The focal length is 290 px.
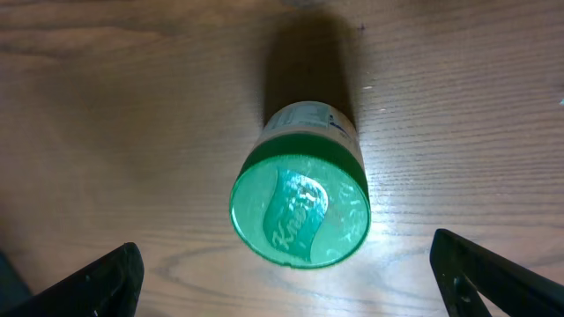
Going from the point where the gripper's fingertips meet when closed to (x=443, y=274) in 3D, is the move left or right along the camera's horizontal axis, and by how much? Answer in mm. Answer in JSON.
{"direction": "right", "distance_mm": 47}

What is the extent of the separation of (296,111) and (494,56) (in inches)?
4.69

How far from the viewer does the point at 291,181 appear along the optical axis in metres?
0.126

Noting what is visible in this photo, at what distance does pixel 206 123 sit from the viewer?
215 mm

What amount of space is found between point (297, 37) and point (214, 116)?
0.266ft

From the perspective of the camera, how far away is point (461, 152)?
19.1 centimetres

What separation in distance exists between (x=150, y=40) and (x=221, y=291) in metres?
0.241

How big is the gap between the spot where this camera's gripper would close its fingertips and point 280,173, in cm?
4.1

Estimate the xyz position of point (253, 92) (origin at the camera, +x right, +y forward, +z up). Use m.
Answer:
(-0.018, 0.198, 0.045)

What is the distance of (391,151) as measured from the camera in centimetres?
19.9

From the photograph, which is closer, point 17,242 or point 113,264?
point 113,264

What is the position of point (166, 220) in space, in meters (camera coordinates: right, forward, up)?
(-0.104, 0.265, -0.059)

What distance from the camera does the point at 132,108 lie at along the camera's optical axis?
0.722ft

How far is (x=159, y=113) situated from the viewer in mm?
218

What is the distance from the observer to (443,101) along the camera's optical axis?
179 mm

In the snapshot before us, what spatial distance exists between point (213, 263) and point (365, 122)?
196 mm

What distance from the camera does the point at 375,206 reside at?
22.0cm

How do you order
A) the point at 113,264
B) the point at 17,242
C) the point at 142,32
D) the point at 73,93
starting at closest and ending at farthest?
the point at 113,264 → the point at 142,32 → the point at 73,93 → the point at 17,242

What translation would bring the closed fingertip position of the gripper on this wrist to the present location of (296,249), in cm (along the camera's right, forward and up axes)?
(0.9, 4.5, -1.0)

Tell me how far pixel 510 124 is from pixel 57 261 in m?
0.444

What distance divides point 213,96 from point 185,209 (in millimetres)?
109

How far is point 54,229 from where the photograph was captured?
0.978 feet

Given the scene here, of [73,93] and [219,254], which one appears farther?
[219,254]

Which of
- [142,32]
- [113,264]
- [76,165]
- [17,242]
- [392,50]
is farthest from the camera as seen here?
[17,242]

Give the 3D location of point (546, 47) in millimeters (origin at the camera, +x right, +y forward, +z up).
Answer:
(149, 158, 61)

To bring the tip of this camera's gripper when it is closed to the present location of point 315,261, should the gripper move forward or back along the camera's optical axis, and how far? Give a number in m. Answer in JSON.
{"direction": "forward", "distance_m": 0.046}

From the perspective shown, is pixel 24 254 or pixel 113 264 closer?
pixel 113 264
